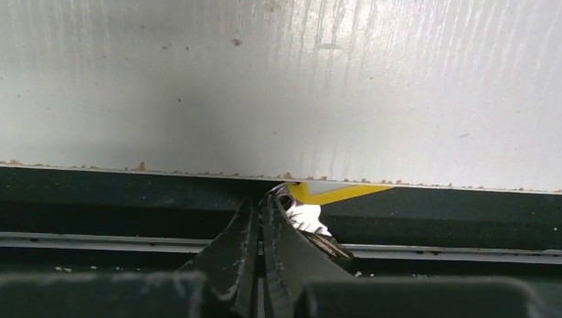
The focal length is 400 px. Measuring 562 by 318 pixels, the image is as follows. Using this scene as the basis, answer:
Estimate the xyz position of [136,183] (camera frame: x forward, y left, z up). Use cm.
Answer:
(13.2, 4.9, -0.8)

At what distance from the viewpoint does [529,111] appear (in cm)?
12.8

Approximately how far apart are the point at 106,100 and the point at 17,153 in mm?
32

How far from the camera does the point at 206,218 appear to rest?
0.142m

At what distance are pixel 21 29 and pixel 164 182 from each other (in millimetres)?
61

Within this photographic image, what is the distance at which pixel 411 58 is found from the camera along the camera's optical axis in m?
0.117

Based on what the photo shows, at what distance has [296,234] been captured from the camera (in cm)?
10.3

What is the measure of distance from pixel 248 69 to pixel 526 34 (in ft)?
0.272

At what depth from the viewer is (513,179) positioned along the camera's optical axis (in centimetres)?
13.6

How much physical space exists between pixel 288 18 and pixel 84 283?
93 mm

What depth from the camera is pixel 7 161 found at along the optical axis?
0.113m

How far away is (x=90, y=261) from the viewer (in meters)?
0.135

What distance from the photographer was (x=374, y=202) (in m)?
0.150

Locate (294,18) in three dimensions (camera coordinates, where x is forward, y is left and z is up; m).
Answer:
(0.109, -0.004, 0.039)

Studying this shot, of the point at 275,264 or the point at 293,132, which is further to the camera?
the point at 293,132

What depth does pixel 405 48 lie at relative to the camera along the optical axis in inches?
4.54

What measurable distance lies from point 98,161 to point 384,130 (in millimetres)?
88

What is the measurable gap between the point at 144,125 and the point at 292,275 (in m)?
0.065

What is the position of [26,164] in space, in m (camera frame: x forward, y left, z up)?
(0.115, 0.076, -0.002)

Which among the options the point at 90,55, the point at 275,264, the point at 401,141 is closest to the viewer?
the point at 275,264

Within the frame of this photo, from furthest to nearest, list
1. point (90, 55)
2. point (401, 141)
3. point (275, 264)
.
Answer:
point (401, 141) > point (90, 55) > point (275, 264)

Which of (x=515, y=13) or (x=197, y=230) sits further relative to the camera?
(x=197, y=230)
